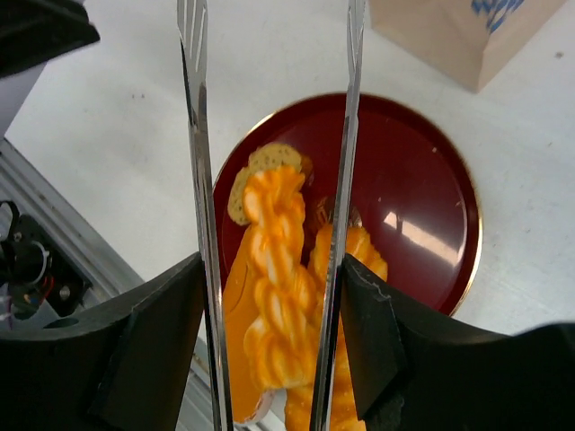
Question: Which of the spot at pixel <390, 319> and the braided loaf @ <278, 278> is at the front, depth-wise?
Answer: spot at pixel <390, 319>

